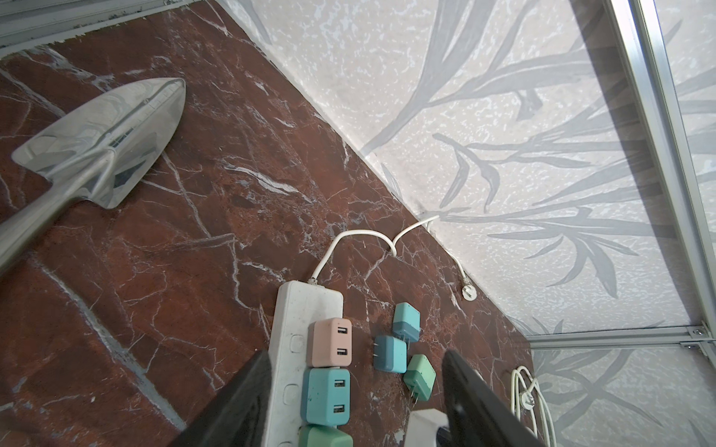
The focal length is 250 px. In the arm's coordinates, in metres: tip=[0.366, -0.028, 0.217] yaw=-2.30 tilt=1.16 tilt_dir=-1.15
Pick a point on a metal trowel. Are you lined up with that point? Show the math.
Metal trowel: at (104, 139)
Going straight down, the gripper lands at: (200, 371)
Error right in the image ≈ -0.128 m
Error up in the image ≈ 0.166 m
Image right, in the arm's axes = (cos(yaw), sin(yaw)) = (cos(-2.30), sin(-2.30)) = (-0.666, -0.746)
Image up, in the arm's axes = (-sin(yaw), cos(yaw)) = (0.746, -0.666)
Move = error right * image right + error up * image up = -0.128 * (-0.666, -0.746) + 0.166 * (0.746, -0.666) = (0.209, -0.015) m
New position = tip + move = (0.366, -0.028) + (0.209, -0.015) = (0.575, -0.043) m
Length of the move = sqrt(0.209^2 + (-0.015)^2) = 0.210 m
Lined up (within 0.02 m)? 0.210 >= 0.02, so no
